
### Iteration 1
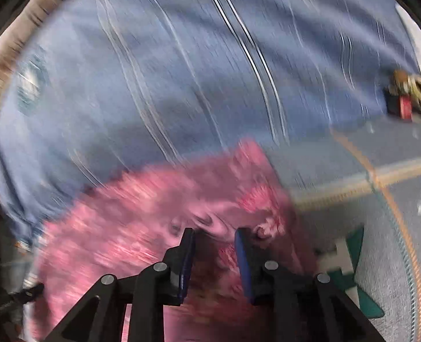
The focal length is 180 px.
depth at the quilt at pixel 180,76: 8.2 inches.
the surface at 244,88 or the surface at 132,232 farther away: The surface at 244,88.
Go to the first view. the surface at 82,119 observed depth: 9.1 inches.

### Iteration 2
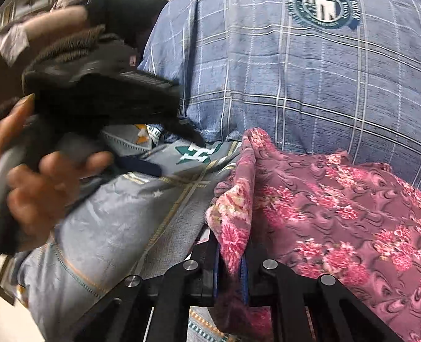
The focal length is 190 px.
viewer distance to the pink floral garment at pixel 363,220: 5.8 inches.
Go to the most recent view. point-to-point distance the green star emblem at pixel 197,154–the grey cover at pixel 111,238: 8.4 inches.
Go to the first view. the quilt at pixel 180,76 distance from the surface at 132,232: 7.7 inches.
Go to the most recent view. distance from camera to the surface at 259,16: 11.6 inches.
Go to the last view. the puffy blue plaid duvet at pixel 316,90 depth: 11.2 inches.
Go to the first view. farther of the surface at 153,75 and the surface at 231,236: The surface at 153,75.
